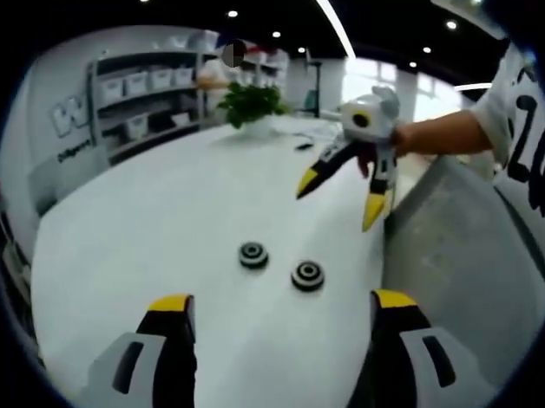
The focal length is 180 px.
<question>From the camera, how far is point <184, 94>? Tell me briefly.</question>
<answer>The camera depth at point <184, 94> is 2.20 meters.</answer>
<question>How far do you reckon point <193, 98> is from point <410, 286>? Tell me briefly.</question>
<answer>The 3D distance between point <193, 98> and point <410, 286> comes to 3.15 meters.</answer>
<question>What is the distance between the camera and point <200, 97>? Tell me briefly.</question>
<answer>The depth of point <200, 97> is 2.09 meters.</answer>
